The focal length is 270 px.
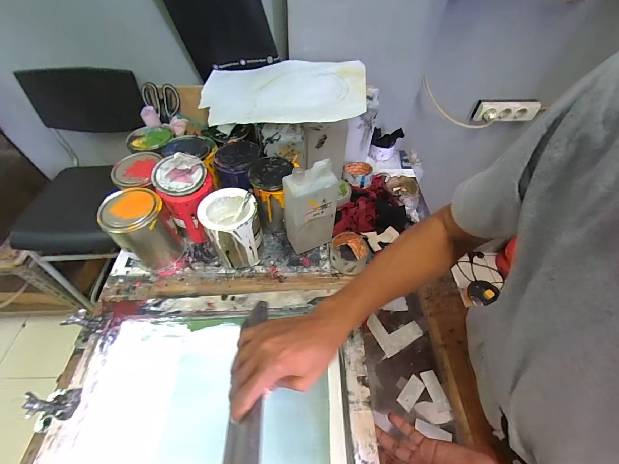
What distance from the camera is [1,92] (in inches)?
29.51

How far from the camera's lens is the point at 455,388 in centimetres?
47.0

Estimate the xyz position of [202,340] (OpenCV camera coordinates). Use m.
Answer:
(-0.191, 0.194, 0.483)

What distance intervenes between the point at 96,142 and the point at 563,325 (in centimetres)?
118.2

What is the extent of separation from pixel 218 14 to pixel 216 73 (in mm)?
133

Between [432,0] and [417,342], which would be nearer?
[417,342]

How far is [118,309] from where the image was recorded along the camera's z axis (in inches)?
18.97

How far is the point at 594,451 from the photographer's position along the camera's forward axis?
0.215 metres

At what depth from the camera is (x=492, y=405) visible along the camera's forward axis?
0.393m

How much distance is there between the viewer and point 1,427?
100.6cm

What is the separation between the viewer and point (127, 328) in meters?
0.500

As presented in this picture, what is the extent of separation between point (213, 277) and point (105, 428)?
11.34 inches

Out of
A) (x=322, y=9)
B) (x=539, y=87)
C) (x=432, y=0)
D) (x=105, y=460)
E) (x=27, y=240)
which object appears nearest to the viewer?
(x=105, y=460)

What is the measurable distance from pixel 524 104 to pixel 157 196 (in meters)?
1.096

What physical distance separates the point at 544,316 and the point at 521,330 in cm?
5.0

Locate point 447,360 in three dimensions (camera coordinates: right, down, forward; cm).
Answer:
(25.0, 23.3, 49.1)

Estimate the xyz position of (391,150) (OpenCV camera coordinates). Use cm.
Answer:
(25.9, -25.8, 85.8)

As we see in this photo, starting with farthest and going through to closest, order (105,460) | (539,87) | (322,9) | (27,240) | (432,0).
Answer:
(539,87), (27,240), (432,0), (322,9), (105,460)

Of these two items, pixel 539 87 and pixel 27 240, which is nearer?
pixel 27 240

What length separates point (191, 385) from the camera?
0.450 m

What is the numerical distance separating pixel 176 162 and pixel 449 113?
2.800 ft

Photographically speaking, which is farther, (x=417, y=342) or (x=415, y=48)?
(x=415, y=48)

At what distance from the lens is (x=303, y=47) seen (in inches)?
28.96
